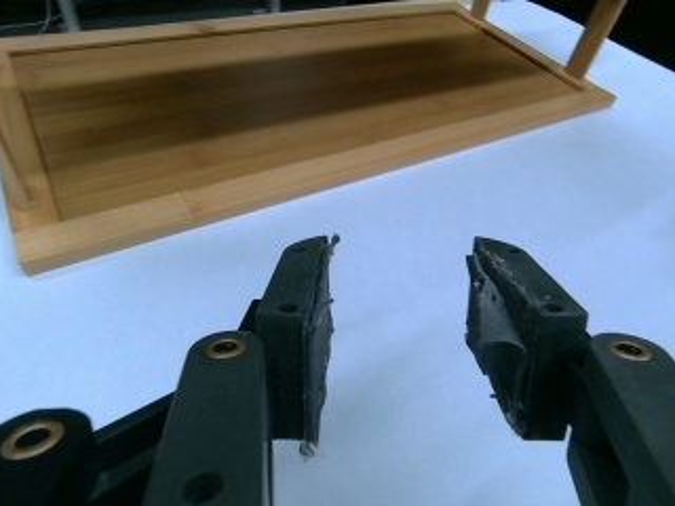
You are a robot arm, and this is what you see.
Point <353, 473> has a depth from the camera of 0.170 m.
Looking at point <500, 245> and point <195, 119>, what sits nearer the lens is point <500, 245>.
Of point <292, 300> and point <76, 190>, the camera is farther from point <76, 190>.
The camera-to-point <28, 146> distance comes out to 0.262 m.
